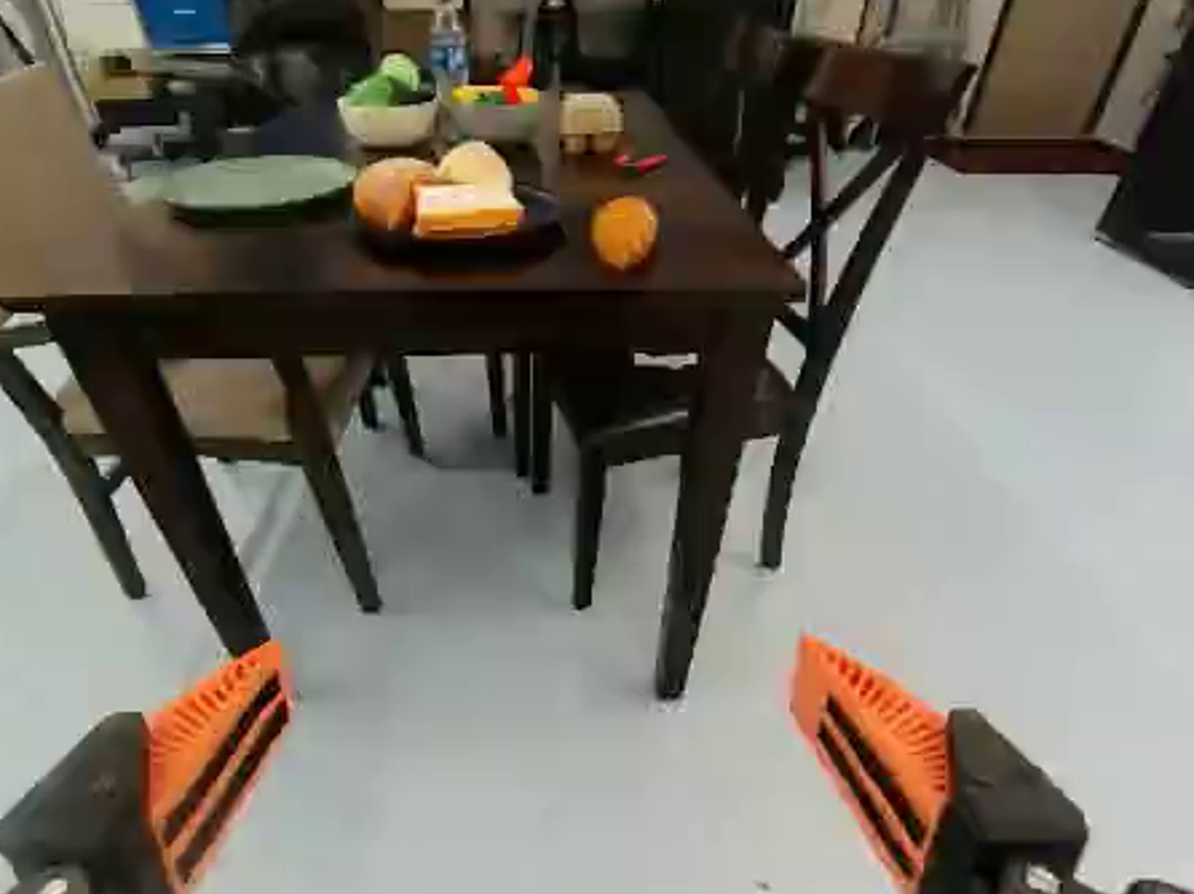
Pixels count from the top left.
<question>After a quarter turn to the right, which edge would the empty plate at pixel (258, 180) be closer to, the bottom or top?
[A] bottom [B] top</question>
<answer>B</answer>
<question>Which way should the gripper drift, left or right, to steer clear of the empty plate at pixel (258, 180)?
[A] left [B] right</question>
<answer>B</answer>
